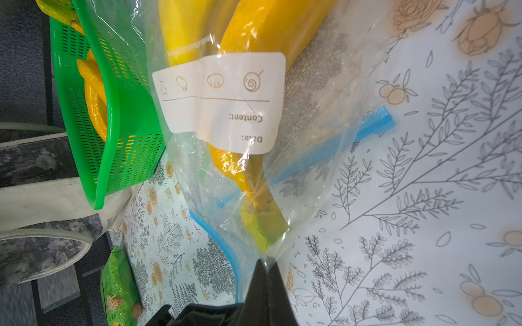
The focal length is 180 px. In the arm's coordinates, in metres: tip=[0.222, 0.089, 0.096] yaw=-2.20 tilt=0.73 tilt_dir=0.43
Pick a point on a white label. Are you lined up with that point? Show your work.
White label: pixel (220, 94)
Where the gripper would land if it went straight down: (325, 214)
Error right in the picture ≈ -0.034 m
Error up in the picture ≈ 0.086 m
Picture right, in the arm's axes = (cos(yaw), sin(yaw)) = (cos(-2.20), sin(-2.20)) = (-0.589, -0.808)
Picture up, in the arm's axes = (-sin(yaw), cos(yaw)) = (0.808, -0.589)
Move = error right × picture right + error up × picture up = -0.034 × (-0.589, -0.808) + 0.086 × (0.808, -0.589) = (0.090, -0.023) m
New position = tip + move = (0.222, 0.089) + (0.090, -0.023) = (0.312, 0.066) m
Distance to move = √(0.090² + (-0.023)²) = 0.093 m
Lined up (within 0.02 m)? 0.093 ≥ 0.02, so no
